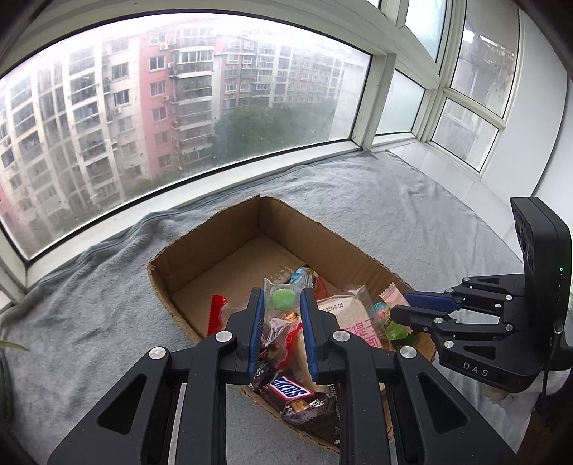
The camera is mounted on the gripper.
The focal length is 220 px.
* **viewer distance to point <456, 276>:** 295 mm
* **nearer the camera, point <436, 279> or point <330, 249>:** point <330, 249>
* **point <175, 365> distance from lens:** 62 mm
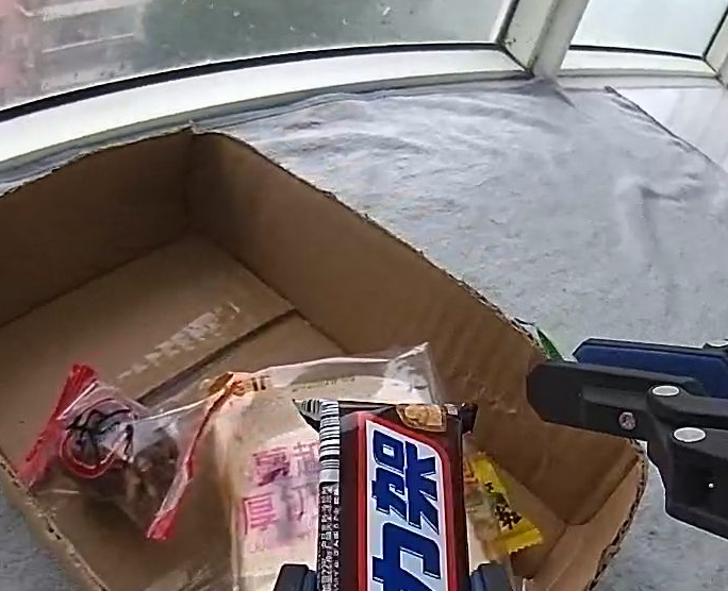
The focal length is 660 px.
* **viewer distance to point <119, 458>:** 194 mm
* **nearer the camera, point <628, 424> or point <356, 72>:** point <628, 424>
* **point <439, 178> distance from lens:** 452 mm
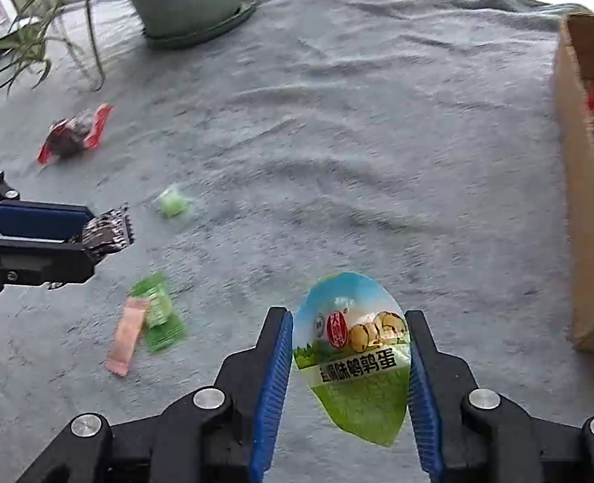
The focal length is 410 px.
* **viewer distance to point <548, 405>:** 160 mm
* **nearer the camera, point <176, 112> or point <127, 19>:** point <176, 112>
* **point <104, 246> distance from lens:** 176 mm
